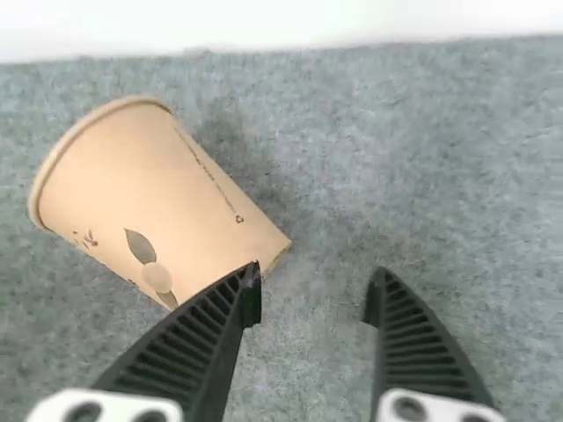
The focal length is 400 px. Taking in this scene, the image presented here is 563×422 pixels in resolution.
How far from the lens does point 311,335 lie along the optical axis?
7.34 inches

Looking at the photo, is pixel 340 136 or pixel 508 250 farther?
pixel 340 136

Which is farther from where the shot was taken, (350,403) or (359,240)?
(359,240)

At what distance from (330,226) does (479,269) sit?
7.5 cm

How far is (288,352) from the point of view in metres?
0.184

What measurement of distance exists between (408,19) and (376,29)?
0.019m

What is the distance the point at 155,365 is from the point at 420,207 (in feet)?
0.522

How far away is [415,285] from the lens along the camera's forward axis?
19.2 cm

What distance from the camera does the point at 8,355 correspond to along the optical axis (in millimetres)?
189

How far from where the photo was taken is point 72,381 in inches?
7.23

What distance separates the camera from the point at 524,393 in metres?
0.175

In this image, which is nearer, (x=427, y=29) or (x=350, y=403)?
(x=350, y=403)

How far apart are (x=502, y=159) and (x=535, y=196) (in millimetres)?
25

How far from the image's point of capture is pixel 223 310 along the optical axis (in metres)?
0.108

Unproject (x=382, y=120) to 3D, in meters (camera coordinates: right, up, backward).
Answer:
(0.052, 0.051, -0.225)

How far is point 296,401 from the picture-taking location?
0.582ft

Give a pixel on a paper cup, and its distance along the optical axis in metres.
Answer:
(149, 207), 0.146 metres

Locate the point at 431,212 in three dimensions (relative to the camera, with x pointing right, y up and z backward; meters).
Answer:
(0.073, 0.000, -0.205)
